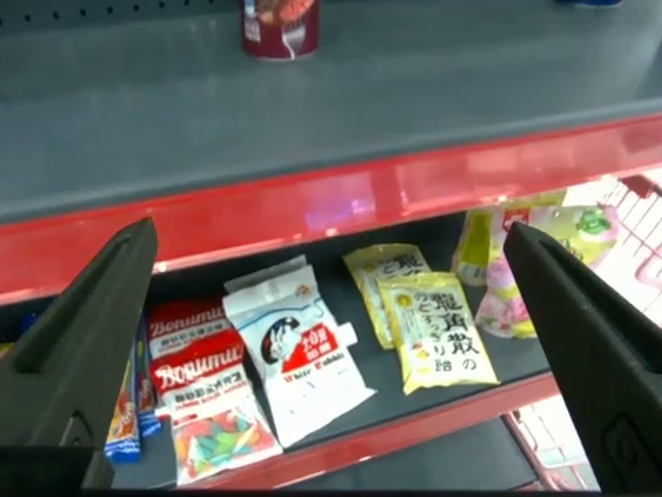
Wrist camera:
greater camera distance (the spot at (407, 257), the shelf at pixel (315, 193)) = spot at (407, 257)
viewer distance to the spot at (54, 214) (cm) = 22.1
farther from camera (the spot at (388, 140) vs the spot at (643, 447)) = spot at (388, 140)
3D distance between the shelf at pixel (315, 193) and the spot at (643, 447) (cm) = 20.1
